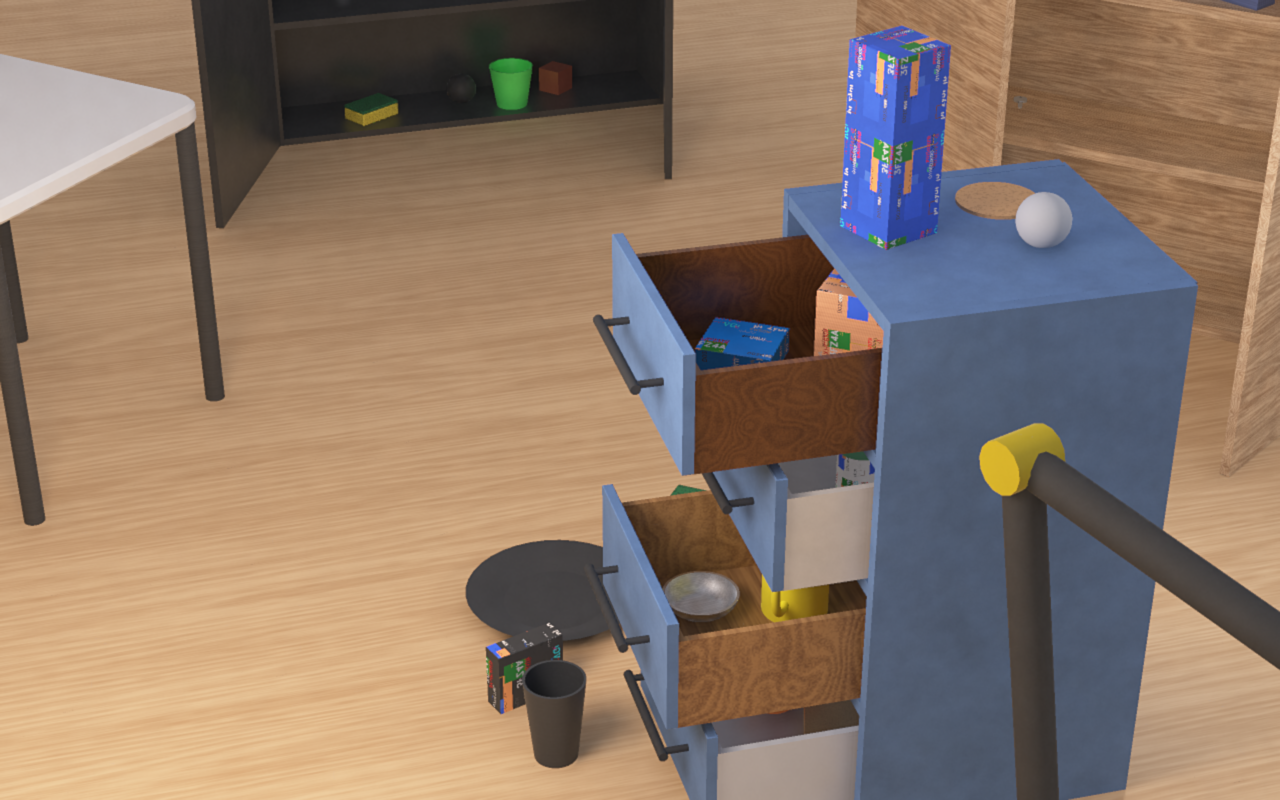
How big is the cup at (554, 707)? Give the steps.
Actual span: about 11.8 cm
Edge pixels: (554, 660), (554, 767)
Span in pixels = 767 - 660 = 107 px
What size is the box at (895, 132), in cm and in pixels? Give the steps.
Actual span: about 21.8 cm
Edge pixels: (889, 248), (901, 26)
Span in pixels = sqrt((901 - 889)^2 + (248 - 26)^2) = 222 px
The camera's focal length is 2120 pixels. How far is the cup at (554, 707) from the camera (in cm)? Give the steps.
Depth = focal length * actual span / span in pixels = 2120 * 11.8 / 107 = 233.8 cm
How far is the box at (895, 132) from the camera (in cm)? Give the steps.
Depth = focal length * actual span / span in pixels = 2120 * 21.8 / 222 = 208.2 cm
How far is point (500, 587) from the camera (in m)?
2.670
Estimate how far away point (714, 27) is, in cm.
450.2
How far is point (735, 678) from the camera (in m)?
2.158
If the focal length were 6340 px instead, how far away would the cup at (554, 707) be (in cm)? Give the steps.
Depth = focal length * actual span / span in pixels = 6340 * 11.8 / 107 = 699.2 cm
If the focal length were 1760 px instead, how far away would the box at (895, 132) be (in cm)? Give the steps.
Depth = focal length * actual span / span in pixels = 1760 * 21.8 / 222 = 172.8 cm
